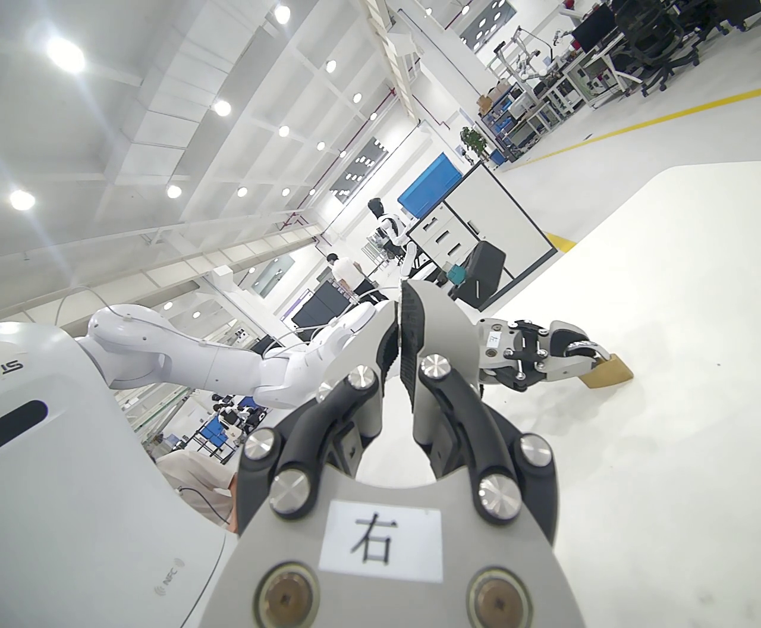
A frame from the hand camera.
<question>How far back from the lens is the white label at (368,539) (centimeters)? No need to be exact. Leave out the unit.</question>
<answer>6</answer>
